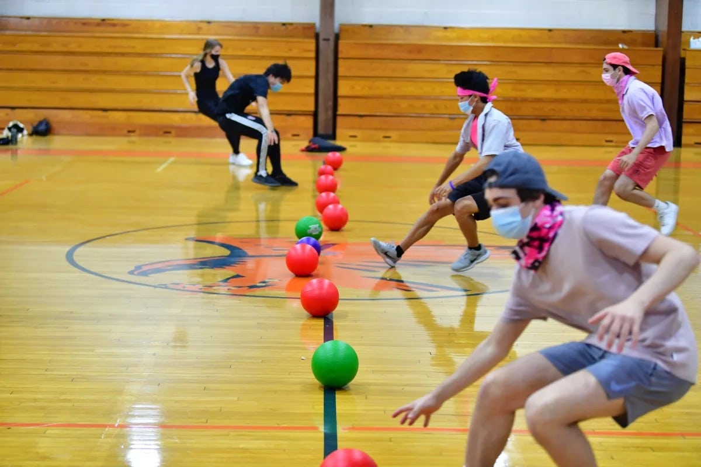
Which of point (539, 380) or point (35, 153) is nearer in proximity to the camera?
point (539, 380)

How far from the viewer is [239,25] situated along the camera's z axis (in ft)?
63.3

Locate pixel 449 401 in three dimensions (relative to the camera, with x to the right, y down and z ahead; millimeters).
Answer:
(481, 820, 4426)

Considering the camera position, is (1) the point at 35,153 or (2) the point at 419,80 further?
(2) the point at 419,80

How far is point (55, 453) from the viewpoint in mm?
3715

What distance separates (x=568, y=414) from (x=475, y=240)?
179 inches

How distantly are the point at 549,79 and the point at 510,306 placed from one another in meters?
16.9

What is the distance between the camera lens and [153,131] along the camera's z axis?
19.2 m

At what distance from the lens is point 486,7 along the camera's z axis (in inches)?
771

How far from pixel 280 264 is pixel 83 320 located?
6.93ft

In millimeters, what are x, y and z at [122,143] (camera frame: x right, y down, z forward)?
(-4437, -1756, 17703)

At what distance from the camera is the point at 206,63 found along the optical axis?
1402 centimetres

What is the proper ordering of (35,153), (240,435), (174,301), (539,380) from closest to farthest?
(539,380)
(240,435)
(174,301)
(35,153)

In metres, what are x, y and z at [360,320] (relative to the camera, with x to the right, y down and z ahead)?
(0.07, 0.56, 5.88)

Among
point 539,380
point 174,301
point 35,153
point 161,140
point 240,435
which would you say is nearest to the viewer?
point 539,380

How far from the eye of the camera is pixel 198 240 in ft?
27.7

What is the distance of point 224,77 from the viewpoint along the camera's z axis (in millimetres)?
18469

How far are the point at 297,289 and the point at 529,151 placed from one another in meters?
12.1

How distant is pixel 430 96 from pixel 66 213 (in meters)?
11.0

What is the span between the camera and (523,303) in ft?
10.2

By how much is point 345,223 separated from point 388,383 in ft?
15.0

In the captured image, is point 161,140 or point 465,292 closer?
point 465,292

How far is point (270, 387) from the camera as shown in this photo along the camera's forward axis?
179 inches
